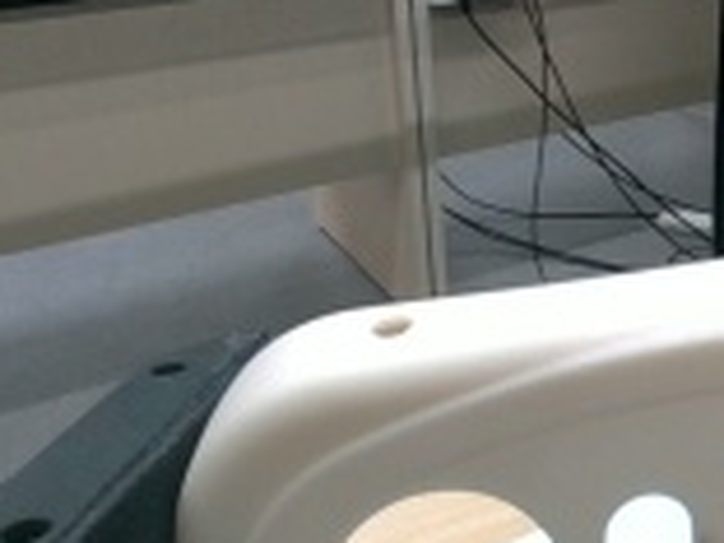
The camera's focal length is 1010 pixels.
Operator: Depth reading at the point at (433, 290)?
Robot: ~6.3 ft.
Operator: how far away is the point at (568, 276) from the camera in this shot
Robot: ~6.6 ft.
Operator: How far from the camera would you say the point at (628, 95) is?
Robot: ~6.1 ft.
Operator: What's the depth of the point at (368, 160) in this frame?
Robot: ~5.8 ft.
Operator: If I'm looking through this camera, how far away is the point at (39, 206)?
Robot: ~5.3 ft.
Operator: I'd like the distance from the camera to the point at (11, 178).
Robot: ~5.2 ft.
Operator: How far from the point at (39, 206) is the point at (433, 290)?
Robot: ~2.2 ft.
